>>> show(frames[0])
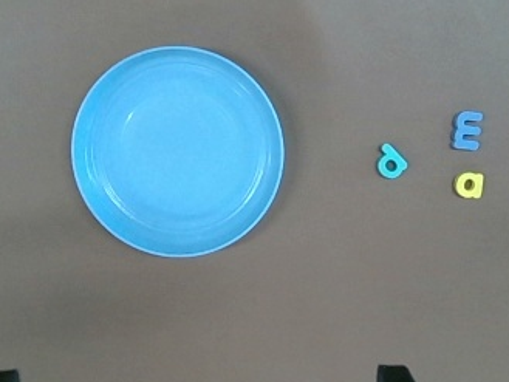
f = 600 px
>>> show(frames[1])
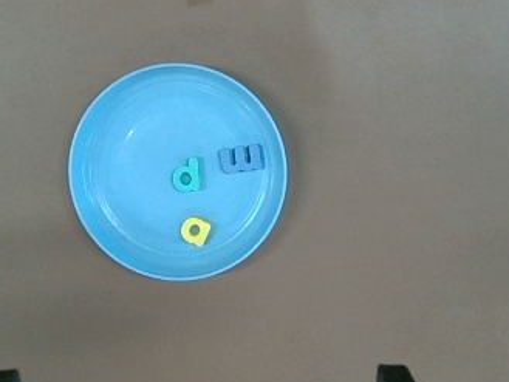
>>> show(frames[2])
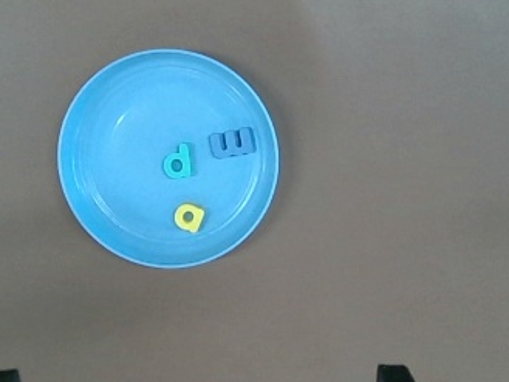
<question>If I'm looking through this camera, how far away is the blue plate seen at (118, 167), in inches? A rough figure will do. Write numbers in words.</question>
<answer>Twenty-two inches</answer>
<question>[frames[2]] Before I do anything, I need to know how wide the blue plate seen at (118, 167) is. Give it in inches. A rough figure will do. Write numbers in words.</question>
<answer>Eight inches</answer>
